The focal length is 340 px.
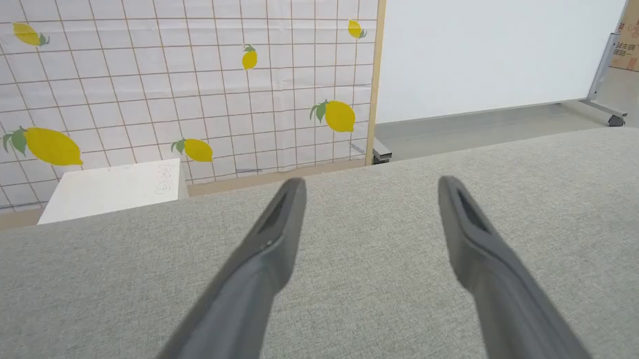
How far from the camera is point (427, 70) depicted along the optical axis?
3.429 feet

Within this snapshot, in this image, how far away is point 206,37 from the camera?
65.9 cm

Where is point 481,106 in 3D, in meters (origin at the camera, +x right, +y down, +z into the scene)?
(0.607, -0.275, 1.195)

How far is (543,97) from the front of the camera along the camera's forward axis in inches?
50.18

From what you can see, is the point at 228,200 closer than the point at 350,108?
Yes

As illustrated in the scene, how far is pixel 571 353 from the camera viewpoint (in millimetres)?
53

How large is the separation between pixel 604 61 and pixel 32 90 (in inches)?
72.61

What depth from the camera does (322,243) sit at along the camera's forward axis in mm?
248

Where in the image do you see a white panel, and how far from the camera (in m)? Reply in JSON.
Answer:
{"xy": [504, 18], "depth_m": 1.026}

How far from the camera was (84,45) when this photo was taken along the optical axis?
24.10 inches

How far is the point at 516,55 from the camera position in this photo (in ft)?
3.672

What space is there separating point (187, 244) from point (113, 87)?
54.8 centimetres

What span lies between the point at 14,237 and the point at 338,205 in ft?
0.806

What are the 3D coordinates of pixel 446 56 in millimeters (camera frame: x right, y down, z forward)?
(412, -403, 1037)

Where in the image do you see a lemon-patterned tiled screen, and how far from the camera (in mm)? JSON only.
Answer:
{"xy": [144, 45], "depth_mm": 638}

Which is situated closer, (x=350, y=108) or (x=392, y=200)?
(x=392, y=200)

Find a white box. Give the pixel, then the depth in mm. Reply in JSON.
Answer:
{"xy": [113, 186], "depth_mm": 692}

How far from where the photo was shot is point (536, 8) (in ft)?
3.422

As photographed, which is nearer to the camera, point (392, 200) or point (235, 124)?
point (392, 200)

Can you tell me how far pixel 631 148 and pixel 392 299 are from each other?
0.420 meters
